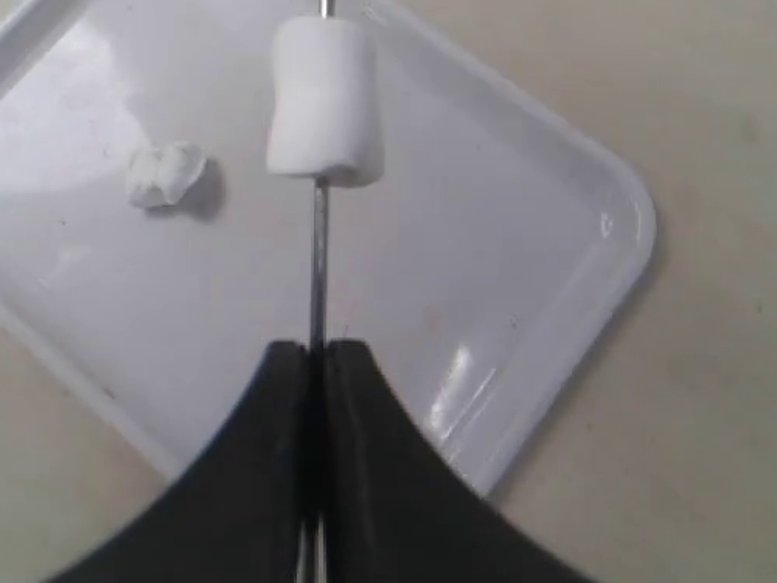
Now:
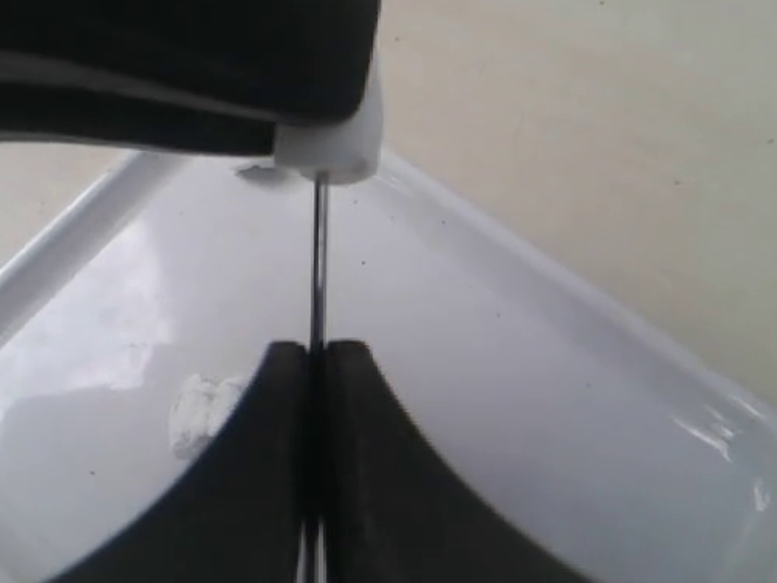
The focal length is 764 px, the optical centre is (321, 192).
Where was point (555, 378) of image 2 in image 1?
[451, 142]
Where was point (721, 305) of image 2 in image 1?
[597, 80]
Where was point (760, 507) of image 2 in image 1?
[604, 234]
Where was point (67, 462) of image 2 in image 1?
[42, 214]
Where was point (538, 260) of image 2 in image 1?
[443, 43]
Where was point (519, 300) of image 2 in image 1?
[425, 79]
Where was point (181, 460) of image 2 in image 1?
[137, 211]
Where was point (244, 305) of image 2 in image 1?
[188, 86]
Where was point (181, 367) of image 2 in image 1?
[134, 138]
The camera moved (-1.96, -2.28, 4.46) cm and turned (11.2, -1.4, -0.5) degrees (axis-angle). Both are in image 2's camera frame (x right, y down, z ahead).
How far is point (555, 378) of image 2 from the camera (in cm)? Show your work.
Same point in image 1: (451, 142)
Lens distortion: small
With the camera's turn undone = (451, 142) rotated by (-11.2, 1.4, 0.5) degrees = (471, 293)
Parallax in y = 293 − 378 = -85 px
Pixels from centre = 293 − 192 = 101 px
Depth = (focal length × move down − pixels from centre × move ahead) ÷ parallax = (764 × (-2.28) − 101 × 4.46) ÷ (-85) = (-1741.92 − 450.46) ÷ (-85) = -2192.38 ÷ (-85) = 25.8 cm
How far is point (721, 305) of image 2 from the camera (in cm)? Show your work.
Same point in image 1: (597, 80)
Lens distortion: small
With the camera's turn undone = (597, 80) rotated by (-11.2, 1.4, 0.5) degrees = (616, 232)
Parallax in x = 616 − 721 = -105 px
Pixels from centre = 616 − 321 = 295 px
Depth = (focal length × move right − pixels from centre × move ahead) ÷ parallax = (764 × (-1.96) − 295 × 4.46) ÷ (-105) = (-1497.44 − 1315.7) ÷ (-105) = -2813.14 ÷ (-105) = 26.8 cm
